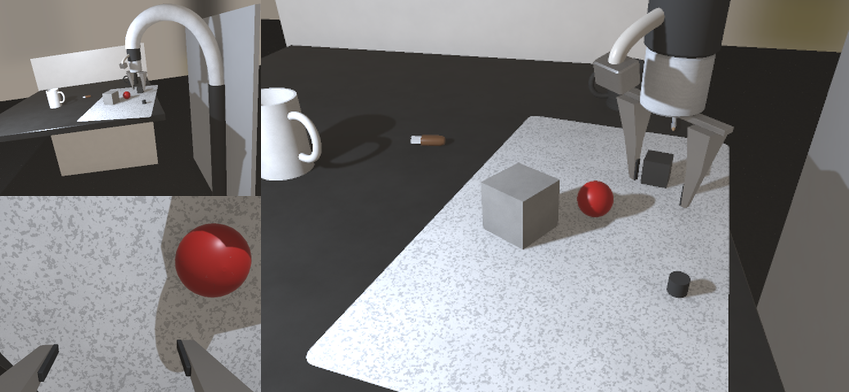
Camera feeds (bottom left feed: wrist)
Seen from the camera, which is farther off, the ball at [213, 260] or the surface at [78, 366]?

surface at [78, 366]

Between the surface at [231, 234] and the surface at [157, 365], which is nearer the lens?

surface at [231, 234]

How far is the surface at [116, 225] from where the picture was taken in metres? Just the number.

0.172

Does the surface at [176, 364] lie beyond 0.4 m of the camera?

No.

